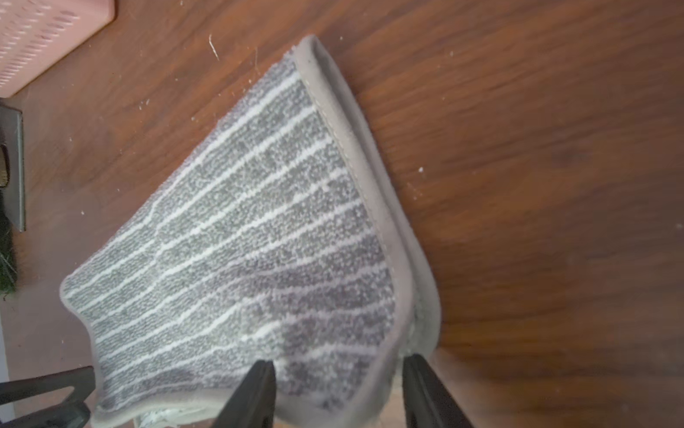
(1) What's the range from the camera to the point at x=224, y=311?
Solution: It's about 13.7cm away.
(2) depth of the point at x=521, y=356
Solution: It's about 9.8cm away.
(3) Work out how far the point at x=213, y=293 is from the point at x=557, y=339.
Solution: About 13.8cm.
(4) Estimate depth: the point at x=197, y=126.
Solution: About 16.9cm.
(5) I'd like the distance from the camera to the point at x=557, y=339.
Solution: About 9.3cm.
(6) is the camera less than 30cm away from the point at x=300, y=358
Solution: Yes
